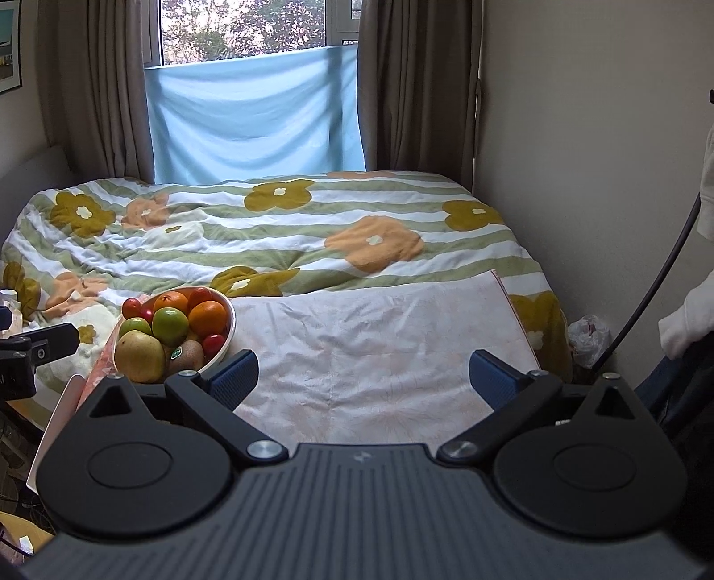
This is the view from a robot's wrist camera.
Which sits in front relative to the camera, the pale cloth at (x=379, y=357) or the surface at (x=251, y=160)?
pale cloth at (x=379, y=357)

what depth is the bowl at (x=226, y=330) at
I need it in millimeters. Leave out the unit.
436

Need the farther of the surface at (x=486, y=510) and the surface at (x=392, y=14) from the camera.
surface at (x=392, y=14)

What's nearer the camera in this picture, the surface at (x=566, y=368) or the surface at (x=263, y=311)?
surface at (x=263, y=311)

The surface at (x=596, y=354) is less than 300 millimetres from camera, true?
No.

